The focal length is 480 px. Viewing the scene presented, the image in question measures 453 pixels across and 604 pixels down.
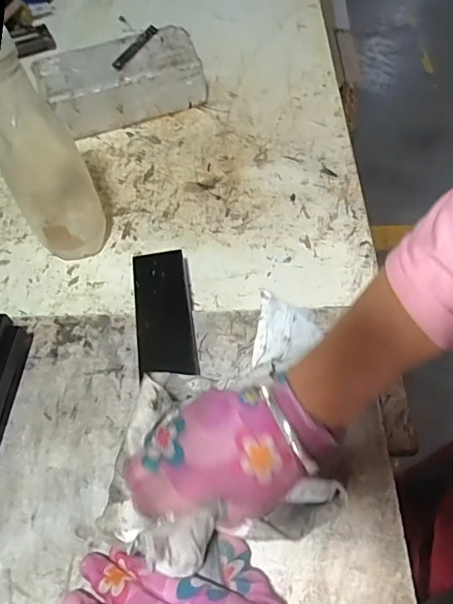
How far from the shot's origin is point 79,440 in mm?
400

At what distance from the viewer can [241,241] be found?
52.7 cm

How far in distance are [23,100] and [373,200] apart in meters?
1.968

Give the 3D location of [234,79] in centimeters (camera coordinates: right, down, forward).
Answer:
(1.2, -32.7, 70.1)

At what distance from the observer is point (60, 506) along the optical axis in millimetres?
372

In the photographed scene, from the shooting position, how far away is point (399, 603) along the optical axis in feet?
1.068

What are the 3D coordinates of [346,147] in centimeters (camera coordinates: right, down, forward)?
(14.9, -19.3, 59.5)

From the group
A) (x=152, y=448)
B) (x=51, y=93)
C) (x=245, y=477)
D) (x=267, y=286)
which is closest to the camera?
(x=245, y=477)

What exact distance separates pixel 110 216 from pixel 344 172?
0.926ft

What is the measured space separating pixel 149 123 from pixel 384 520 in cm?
54.9

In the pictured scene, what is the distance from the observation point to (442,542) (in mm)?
303

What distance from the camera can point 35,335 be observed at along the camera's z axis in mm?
459

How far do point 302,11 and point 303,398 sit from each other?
0.729 m

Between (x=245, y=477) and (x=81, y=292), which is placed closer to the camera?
(x=245, y=477)

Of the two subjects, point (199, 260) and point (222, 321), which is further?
point (199, 260)

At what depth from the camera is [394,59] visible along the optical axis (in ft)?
7.816

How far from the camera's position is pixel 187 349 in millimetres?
440

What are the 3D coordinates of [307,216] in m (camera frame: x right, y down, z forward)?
(0.091, -0.096, 0.539)

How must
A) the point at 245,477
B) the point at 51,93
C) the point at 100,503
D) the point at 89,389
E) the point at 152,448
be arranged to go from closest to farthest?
the point at 245,477
the point at 152,448
the point at 100,503
the point at 89,389
the point at 51,93

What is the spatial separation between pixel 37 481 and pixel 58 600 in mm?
87

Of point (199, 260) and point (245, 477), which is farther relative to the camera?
point (199, 260)

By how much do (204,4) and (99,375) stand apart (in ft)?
2.315

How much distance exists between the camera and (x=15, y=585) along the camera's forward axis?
1.131ft
